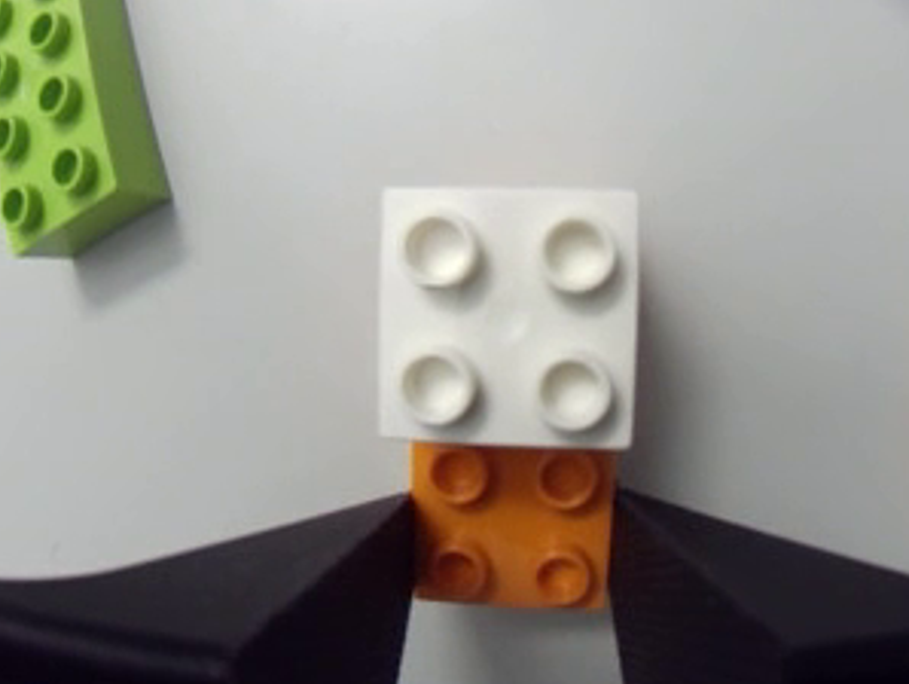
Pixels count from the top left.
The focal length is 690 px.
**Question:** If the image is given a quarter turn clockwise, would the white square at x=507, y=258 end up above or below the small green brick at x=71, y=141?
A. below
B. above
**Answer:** A

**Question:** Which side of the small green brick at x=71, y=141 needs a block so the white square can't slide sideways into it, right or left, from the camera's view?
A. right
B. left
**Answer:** A

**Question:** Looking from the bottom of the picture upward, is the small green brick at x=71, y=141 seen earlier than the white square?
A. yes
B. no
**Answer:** B

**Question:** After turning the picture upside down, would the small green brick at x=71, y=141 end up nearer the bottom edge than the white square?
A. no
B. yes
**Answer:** B

